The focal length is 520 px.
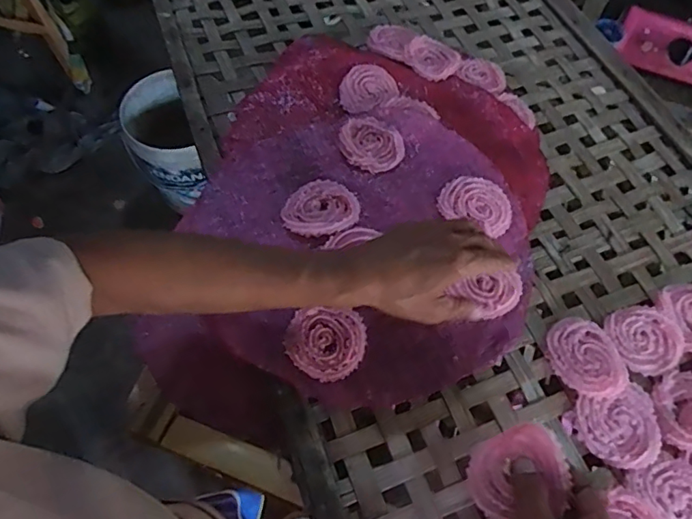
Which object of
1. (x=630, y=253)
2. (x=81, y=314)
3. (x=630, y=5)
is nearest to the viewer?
(x=81, y=314)

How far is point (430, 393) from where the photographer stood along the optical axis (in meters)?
0.470

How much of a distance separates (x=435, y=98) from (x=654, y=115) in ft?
0.935

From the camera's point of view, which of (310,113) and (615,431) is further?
(310,113)

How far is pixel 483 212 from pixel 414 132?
12.5 cm

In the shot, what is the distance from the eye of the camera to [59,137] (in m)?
1.589

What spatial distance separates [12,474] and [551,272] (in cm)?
48.8

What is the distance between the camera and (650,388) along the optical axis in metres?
0.483

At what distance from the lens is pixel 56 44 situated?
1515 mm

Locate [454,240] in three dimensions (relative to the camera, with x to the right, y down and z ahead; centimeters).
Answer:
(8.9, -1.6, 42.6)

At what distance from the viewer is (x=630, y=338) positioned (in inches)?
19.86

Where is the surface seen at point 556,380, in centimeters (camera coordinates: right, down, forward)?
(20.0, 11.4, 49.1)

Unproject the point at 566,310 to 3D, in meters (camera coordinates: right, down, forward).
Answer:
(0.224, 0.052, 0.525)

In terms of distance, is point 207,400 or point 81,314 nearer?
point 81,314

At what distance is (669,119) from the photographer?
2.156 ft

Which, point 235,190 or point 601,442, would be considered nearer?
point 601,442

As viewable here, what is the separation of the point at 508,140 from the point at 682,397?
32.8cm

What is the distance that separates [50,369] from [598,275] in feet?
1.663

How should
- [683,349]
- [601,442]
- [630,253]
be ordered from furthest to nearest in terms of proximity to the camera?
[630,253], [683,349], [601,442]

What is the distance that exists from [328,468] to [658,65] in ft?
3.341

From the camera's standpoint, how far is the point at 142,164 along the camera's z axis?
1.388m

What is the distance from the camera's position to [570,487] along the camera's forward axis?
374 mm

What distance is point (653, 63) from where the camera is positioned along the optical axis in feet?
3.325
